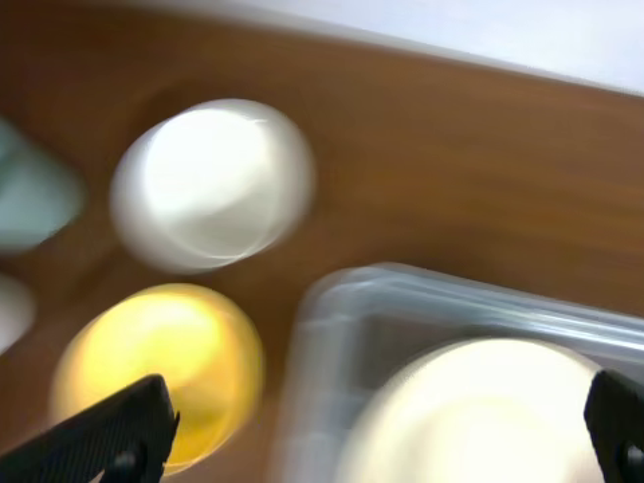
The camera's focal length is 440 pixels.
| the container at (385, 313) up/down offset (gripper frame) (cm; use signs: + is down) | 13.1 |
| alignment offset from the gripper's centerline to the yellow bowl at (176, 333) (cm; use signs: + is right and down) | -16.3, 14.0 |
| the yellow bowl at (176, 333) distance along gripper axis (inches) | 7.9 |
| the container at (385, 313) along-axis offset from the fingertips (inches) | 8.5 |
